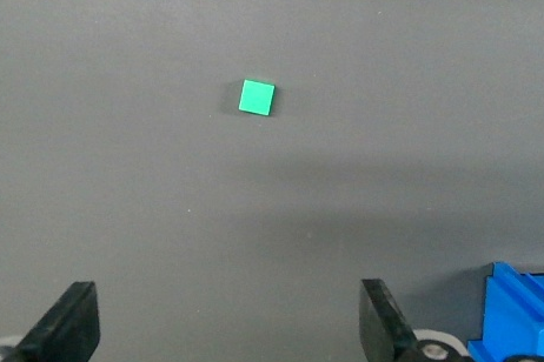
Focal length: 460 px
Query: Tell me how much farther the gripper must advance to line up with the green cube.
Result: 15.3 inches
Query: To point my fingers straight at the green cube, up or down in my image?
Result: up
